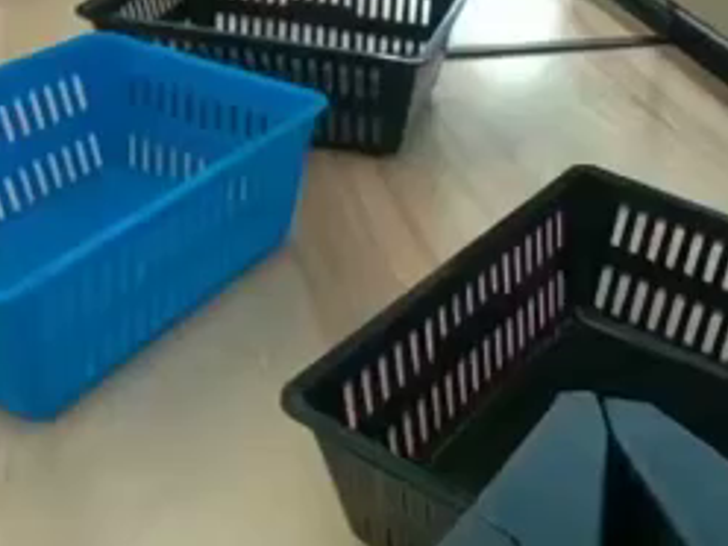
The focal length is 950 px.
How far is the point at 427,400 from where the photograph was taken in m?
0.278

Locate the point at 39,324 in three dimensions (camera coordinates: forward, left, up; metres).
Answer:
(0.283, 0.088, -0.014)

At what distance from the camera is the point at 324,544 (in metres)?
0.262

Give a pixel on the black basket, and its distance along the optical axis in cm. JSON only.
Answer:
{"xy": [585, 359], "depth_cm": 32.4}

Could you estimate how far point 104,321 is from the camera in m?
0.308

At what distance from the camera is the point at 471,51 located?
55.3 centimetres

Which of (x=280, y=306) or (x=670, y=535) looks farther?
(x=280, y=306)

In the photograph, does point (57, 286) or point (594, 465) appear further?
point (57, 286)

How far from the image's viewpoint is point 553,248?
32.1 cm

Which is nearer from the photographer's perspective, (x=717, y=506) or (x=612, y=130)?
(x=717, y=506)

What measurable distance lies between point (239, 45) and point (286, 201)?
0.106 meters

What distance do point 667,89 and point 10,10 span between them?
37.4 cm

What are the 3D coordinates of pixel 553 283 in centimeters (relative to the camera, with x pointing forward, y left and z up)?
(32.6, -6.7, -0.4)

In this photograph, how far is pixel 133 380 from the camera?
1.037ft

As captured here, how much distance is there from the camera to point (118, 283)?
1.002 feet

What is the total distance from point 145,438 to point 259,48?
0.203 meters

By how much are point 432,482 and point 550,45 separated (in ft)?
1.353

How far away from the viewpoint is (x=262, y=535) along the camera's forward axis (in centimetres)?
26.5
